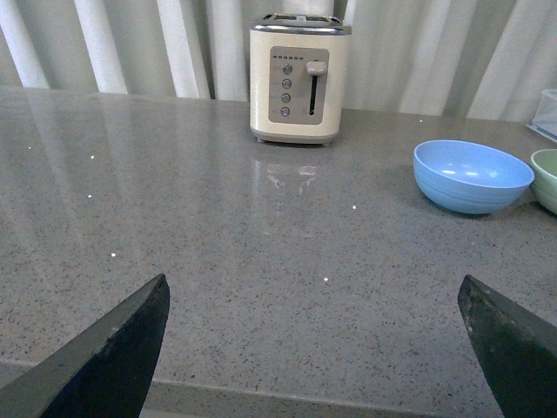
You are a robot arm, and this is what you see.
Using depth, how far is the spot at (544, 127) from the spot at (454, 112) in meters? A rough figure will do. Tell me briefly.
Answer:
Looks like 0.17 m.
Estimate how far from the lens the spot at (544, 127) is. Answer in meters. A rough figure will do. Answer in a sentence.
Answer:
Its depth is about 0.70 m.
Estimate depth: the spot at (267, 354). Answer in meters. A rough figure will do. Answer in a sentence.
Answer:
It's about 0.25 m away.
